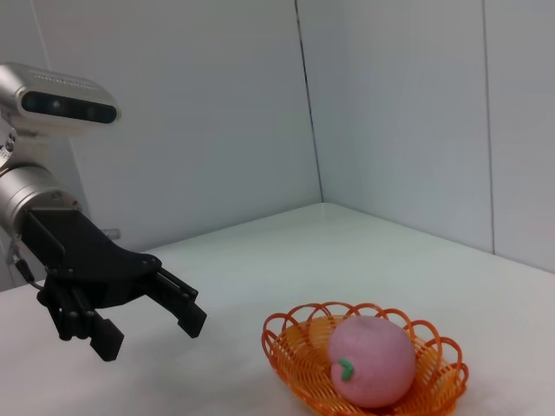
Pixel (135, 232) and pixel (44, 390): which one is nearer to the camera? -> Pixel (44, 390) is the nearer one.
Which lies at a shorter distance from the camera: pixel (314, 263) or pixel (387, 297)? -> Pixel (387, 297) is closer to the camera.
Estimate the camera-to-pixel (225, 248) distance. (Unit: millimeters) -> Depth: 811mm.
